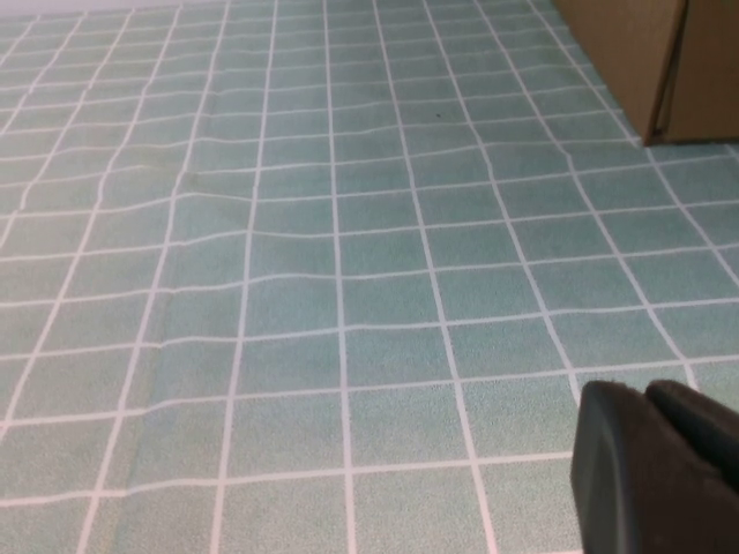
Question: Give the depth of the point at (513, 216) relative to the camera. Report lengths in millimeters. Return JSON.
Answer: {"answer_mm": 380}

Question: Work out whether the point at (344, 507) or the point at (423, 238) is the more distant one. Return JSON.
Answer: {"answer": "point at (423, 238)"}

Question: Kindly provide the distance between the point at (554, 417) and the point at (229, 82). Report lengths in millimeters. Return JSON.
Answer: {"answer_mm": 374}

Question: How far is the point at (417, 74) away from the point at (671, 67)? Report lengths in millimeters. Return JSON.
Answer: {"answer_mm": 190}

Question: Next: the point at (554, 417) or the point at (671, 67), which is closer to the camera? Return JSON.
Answer: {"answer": "point at (554, 417)"}

Question: Is the point at (417, 74) less than 720 millimeters away from where the picture was taken? Return JSON.
Answer: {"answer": true}

